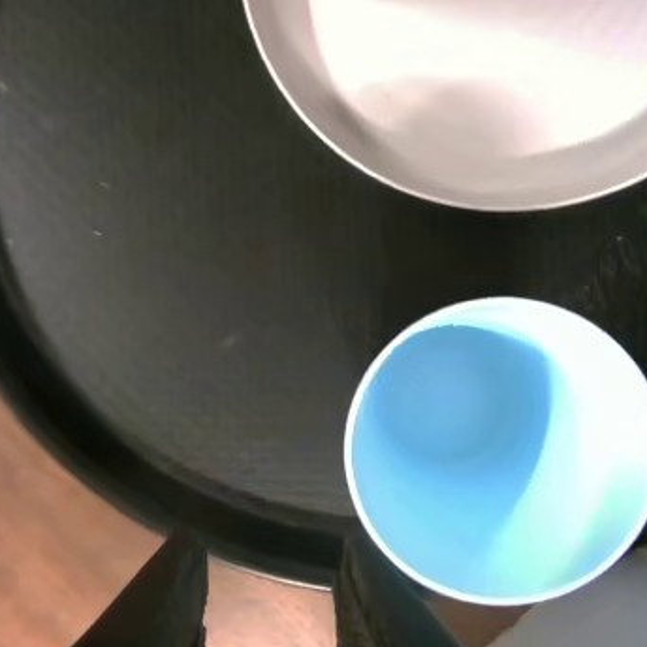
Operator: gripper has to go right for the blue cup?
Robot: yes
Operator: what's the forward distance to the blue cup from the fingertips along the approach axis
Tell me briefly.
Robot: Around 4.6 inches to go.
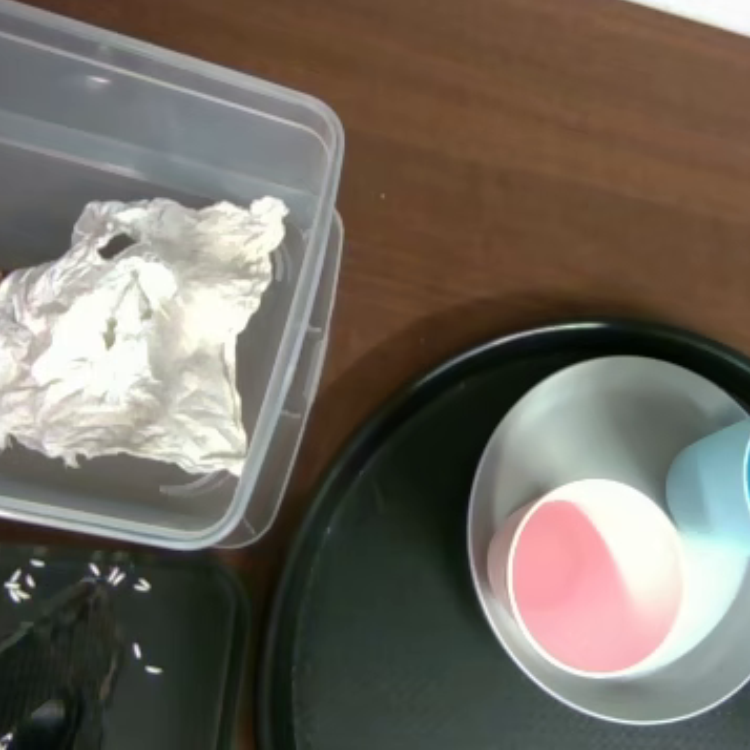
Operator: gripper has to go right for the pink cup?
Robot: yes
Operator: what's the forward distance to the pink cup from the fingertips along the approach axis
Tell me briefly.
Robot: Around 6.1 inches to go.
